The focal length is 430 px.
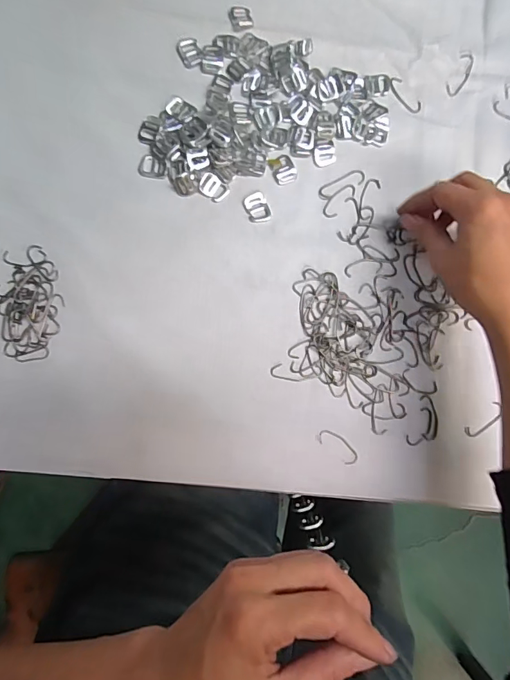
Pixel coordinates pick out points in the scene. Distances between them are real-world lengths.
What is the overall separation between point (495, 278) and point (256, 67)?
0.266m

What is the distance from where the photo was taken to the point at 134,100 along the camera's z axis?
1.166ft

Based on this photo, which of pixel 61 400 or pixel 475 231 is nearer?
pixel 475 231

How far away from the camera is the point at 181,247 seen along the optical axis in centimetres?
34.2

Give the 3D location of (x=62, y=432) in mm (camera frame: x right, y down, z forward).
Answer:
(-150, 72, 334)

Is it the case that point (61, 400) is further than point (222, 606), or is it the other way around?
point (61, 400)

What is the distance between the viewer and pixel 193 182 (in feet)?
1.150

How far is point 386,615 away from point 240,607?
0.331 metres

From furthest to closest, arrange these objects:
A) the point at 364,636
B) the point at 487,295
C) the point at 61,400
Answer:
the point at 61,400 > the point at 487,295 > the point at 364,636

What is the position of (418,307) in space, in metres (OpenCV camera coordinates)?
(0.139, -0.027, 0.359)

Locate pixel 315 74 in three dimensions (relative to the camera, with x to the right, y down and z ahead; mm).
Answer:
(52, -229, 364)

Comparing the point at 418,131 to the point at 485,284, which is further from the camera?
the point at 418,131

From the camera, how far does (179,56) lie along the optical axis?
359 mm

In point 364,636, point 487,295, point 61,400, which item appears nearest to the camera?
point 364,636

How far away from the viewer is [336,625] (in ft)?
0.653

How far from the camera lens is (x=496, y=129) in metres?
0.373

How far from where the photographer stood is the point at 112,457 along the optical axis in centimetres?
32.6

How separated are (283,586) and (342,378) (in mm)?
175

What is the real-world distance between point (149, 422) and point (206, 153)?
0.727 ft

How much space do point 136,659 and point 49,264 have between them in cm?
27.7

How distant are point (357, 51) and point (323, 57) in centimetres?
3.1

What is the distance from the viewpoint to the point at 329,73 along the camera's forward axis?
1.193 ft

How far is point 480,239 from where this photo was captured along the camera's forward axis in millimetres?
264
